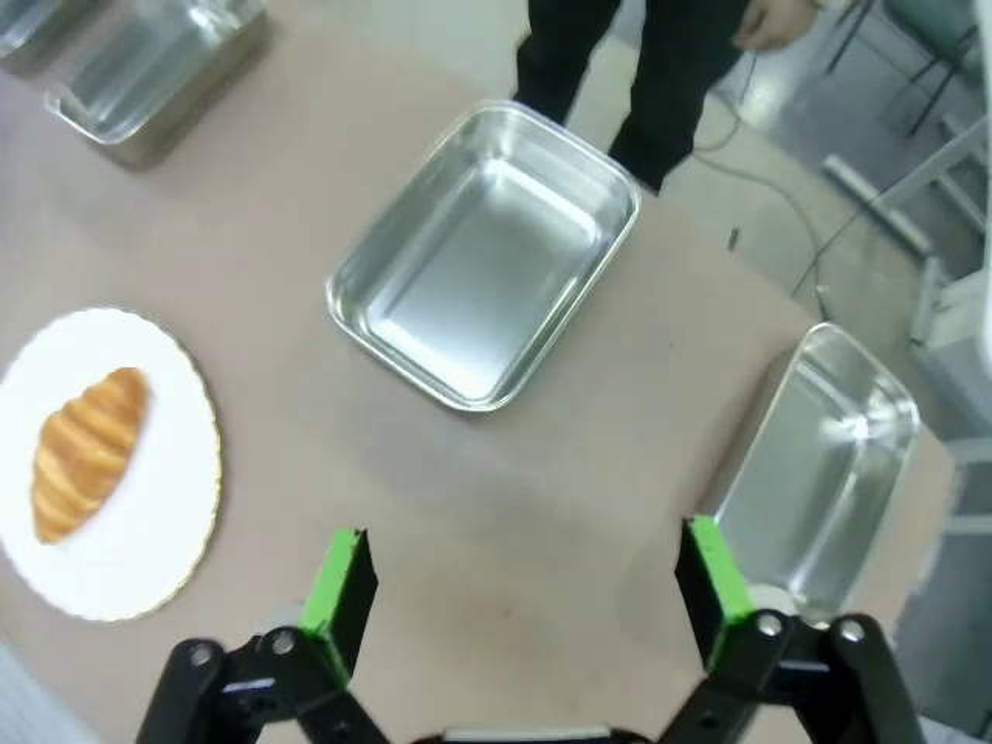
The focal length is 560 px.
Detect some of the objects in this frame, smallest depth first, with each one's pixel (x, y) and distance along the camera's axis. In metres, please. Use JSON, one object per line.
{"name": "croissant", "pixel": [86, 448], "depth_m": 0.298}
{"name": "white plate", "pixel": [148, 540], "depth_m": 0.314}
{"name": "silver metal tray", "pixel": [805, 489], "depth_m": 0.366}
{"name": "silver metal tray", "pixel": [470, 276], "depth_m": 0.372}
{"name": "silver metal tray", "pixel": [132, 96], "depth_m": 0.375}

